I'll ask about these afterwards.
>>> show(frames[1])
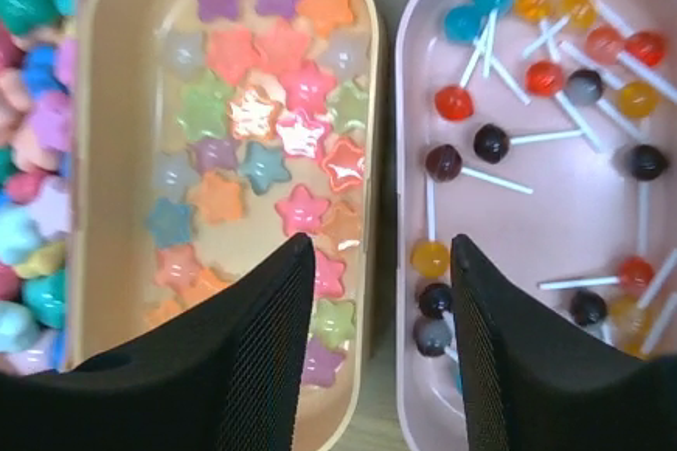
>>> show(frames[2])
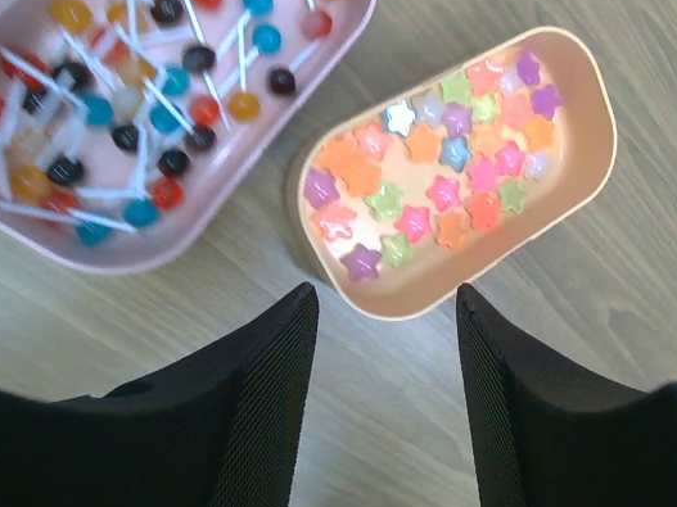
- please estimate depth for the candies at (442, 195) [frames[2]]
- Looks like 0.300 m.
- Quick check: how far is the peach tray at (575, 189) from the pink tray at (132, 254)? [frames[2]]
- Looks like 0.248 m.
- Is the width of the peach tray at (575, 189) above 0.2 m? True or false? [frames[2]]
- false
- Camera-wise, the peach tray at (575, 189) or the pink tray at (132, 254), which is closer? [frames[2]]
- I'd say the pink tray.
